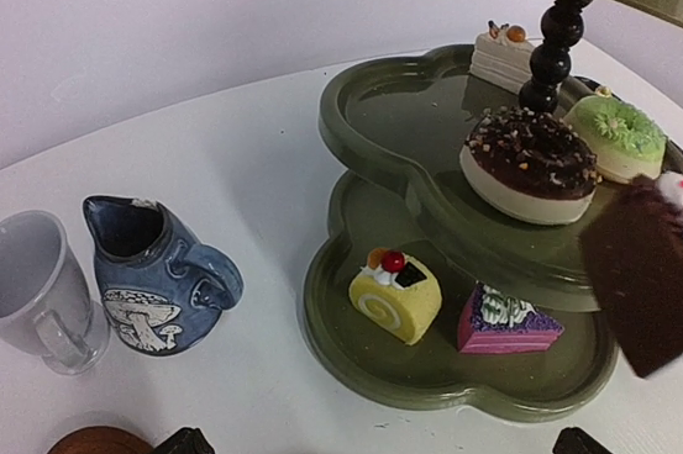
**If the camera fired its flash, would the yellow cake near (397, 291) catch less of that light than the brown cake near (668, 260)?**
yes

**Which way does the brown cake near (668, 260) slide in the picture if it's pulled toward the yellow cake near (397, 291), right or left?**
left

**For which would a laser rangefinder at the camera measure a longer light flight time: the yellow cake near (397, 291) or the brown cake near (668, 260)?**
the yellow cake

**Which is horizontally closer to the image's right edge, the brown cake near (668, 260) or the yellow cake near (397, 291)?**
the brown cake

